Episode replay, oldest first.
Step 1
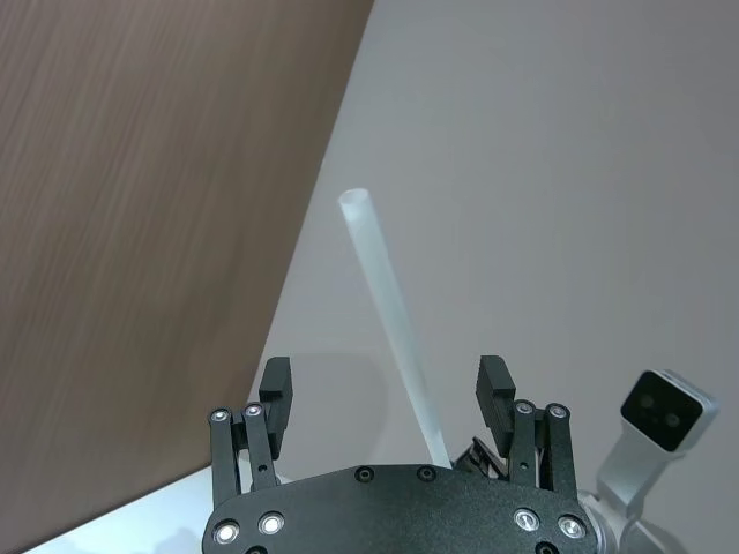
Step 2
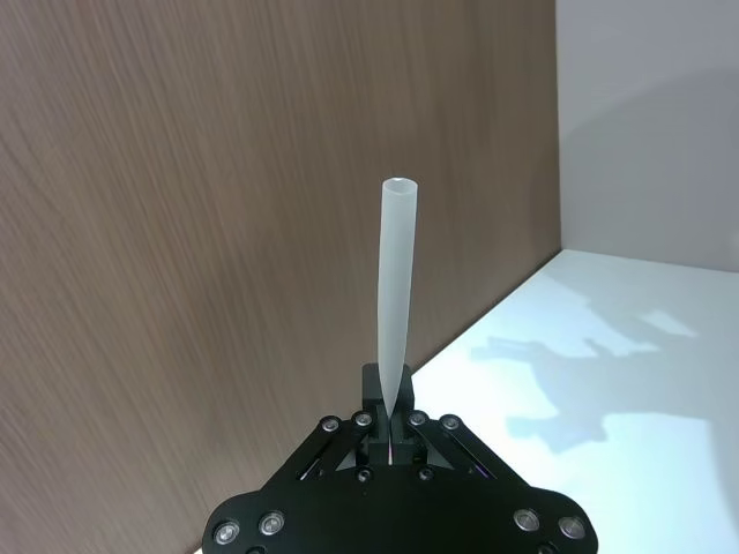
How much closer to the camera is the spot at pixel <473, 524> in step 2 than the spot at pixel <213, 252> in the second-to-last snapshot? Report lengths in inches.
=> 20.7 inches
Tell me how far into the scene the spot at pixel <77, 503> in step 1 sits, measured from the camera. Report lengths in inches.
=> around 20.5 inches
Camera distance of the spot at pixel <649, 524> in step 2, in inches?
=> around 12.9 inches
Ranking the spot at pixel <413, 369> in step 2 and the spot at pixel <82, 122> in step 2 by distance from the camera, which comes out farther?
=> the spot at pixel <413, 369> in step 2
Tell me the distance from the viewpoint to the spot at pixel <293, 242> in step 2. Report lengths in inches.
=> around 15.6 inches
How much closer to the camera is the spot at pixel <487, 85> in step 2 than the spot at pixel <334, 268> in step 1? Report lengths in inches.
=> 11.9 inches
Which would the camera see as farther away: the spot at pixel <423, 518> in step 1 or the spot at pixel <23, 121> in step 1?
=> the spot at pixel <23, 121> in step 1
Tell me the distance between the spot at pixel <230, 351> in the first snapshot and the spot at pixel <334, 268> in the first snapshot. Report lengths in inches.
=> around 9.3 inches
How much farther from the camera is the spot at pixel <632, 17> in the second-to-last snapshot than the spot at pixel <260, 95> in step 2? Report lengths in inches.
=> 13.5 inches
